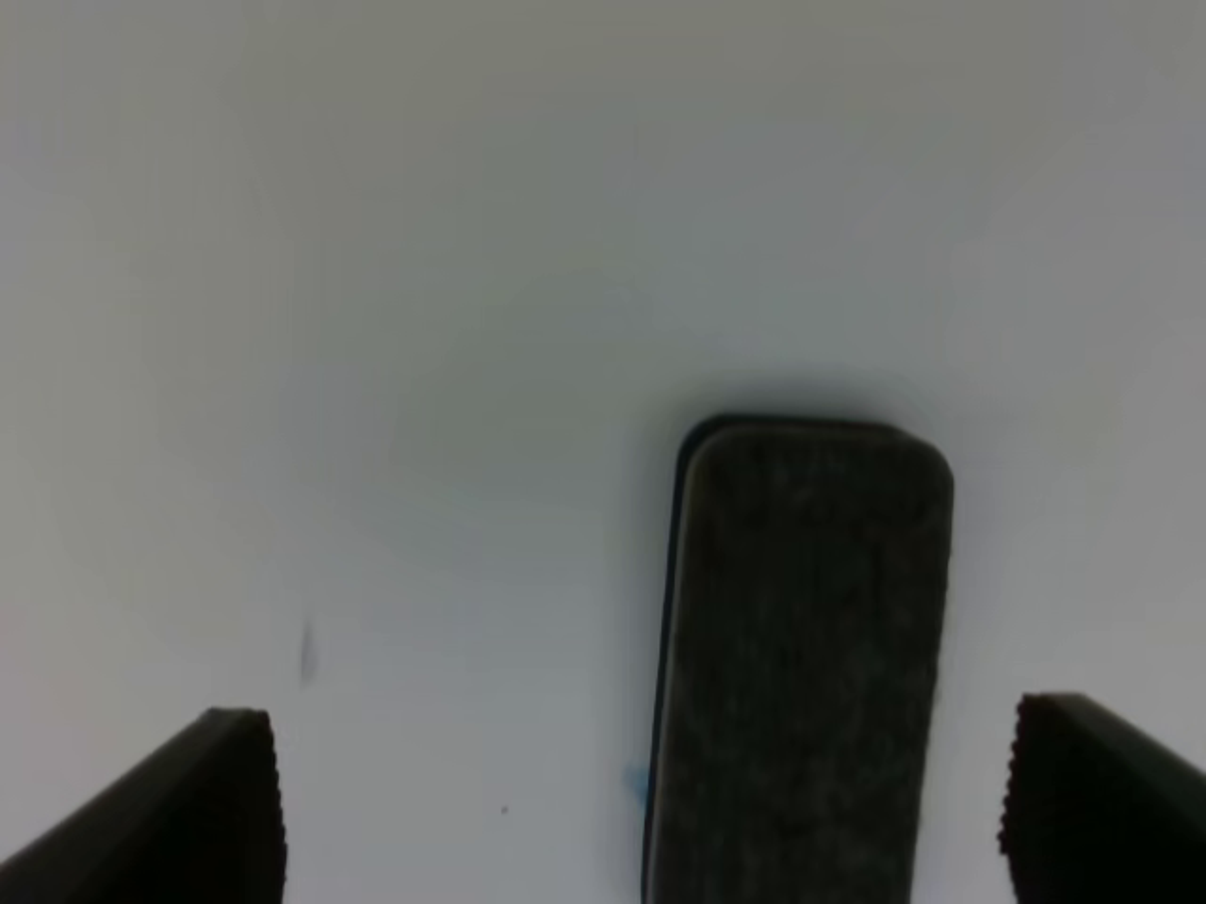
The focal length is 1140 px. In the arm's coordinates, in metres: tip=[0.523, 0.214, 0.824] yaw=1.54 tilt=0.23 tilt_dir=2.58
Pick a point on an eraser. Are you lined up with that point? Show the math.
Eraser: at (803, 650)
Where the gripper would land: (569, 510)
Error right in the picture ≈ 0.041 m
Error up in the picture ≈ -0.024 m
Picture right, in the arm's axes = (cos(yaw), sin(yaw)) = (cos(1.54), sin(1.54)) = (0.031, 1.000)
Picture up, in the arm's axes = (-sin(yaw), cos(yaw)) = (-1.000, 0.031)
Move = error right · picture right + error up · picture up = 0.041 · (0.031, 1.000) + (-0.024) · (-1.000, 0.031) = (0.025, 0.040) m
New position = tip + move = (0.523, 0.214) + (0.025, 0.040) = (0.548, 0.254) m
Distance to move = √(0.025² + 0.040²) = 0.047 m
Lined up (within 0.02 m)? 0.047 ≥ 0.02, so no
